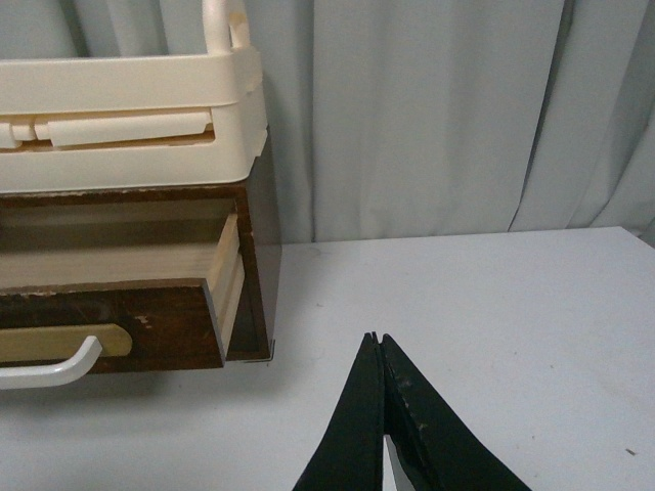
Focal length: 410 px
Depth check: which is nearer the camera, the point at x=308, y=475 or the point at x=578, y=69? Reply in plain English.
Of the point at x=308, y=475 and the point at x=578, y=69, the shallower in depth is the point at x=308, y=475.
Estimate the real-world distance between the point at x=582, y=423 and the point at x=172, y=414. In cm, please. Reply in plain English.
Between the point at x=582, y=423 and the point at x=172, y=414, the distance is 40.9 centimeters.
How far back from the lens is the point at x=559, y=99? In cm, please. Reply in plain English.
Measured from the camera, the point at x=559, y=99 is 57.2 centimeters away.
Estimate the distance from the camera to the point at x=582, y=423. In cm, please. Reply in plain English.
The z-distance from the camera to the point at x=582, y=423 is 39.4 centimeters.
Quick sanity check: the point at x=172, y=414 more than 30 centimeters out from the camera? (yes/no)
yes
